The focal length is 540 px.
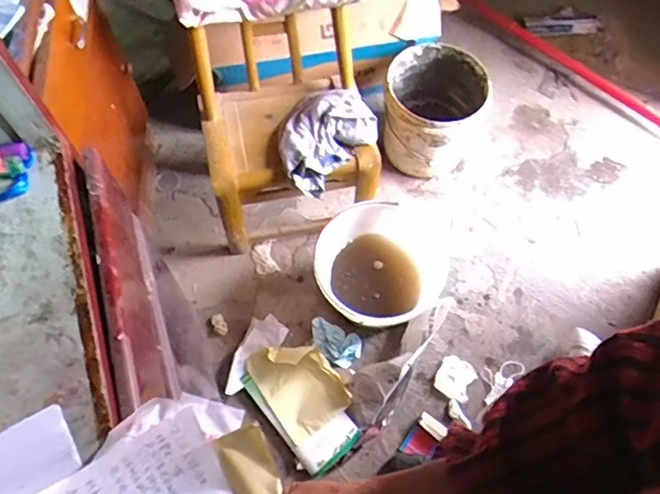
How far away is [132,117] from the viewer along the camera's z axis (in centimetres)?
124.7

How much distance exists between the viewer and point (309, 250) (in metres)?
1.380

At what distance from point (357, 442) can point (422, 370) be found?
22.2 centimetres

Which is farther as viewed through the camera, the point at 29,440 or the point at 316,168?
the point at 316,168

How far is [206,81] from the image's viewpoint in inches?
43.33

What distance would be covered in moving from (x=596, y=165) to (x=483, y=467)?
1.281 metres

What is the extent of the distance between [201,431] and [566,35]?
154.1 cm

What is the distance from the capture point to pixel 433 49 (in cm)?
130.0

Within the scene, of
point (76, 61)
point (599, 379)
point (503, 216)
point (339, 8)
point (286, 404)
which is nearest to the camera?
point (599, 379)

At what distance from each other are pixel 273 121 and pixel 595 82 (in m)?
0.925

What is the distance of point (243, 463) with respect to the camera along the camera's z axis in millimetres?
464

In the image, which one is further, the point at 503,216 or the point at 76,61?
the point at 503,216

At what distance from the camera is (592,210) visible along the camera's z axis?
1498 mm

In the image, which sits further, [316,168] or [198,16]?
[316,168]

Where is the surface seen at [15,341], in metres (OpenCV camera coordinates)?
(-0.306, 0.092, 0.528)

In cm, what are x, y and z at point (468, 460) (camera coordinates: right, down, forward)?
(9.5, 14.7, 36.5)

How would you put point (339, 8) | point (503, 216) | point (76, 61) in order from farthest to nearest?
1. point (503, 216)
2. point (339, 8)
3. point (76, 61)

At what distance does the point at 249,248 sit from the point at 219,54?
17.93 inches

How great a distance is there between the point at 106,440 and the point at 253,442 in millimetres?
135

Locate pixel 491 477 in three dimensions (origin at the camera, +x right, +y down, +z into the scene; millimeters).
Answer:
(109, 156, 360)

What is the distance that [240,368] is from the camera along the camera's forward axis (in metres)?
1.233

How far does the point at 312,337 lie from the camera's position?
4.170ft

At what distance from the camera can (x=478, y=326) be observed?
128.9 cm
